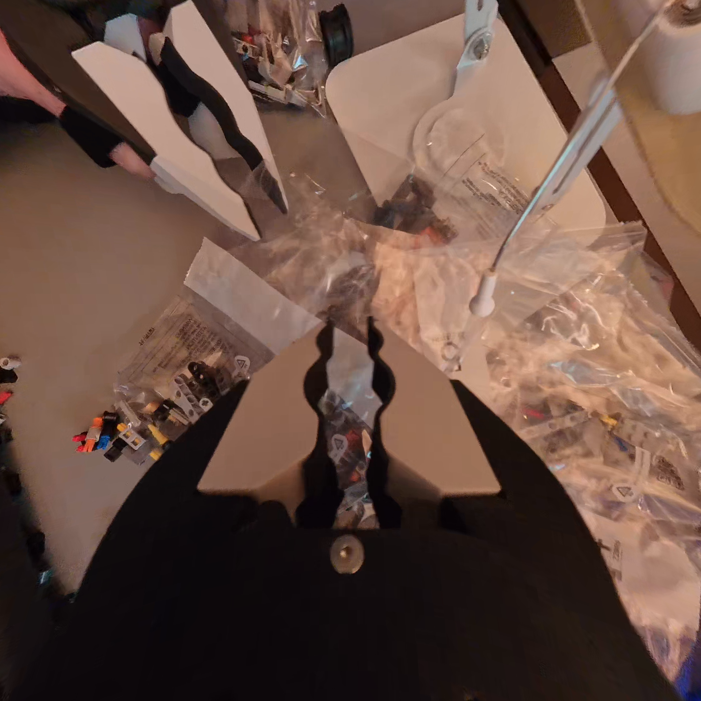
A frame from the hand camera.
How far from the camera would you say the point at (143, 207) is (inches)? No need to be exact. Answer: About 9in.
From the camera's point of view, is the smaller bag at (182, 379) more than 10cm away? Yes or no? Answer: Yes.
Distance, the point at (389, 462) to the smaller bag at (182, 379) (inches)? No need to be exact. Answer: About 8in.
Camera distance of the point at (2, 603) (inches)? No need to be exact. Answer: About 7in.
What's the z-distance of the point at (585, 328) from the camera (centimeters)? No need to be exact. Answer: About 20cm.
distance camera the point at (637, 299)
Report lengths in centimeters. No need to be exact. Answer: About 20cm.
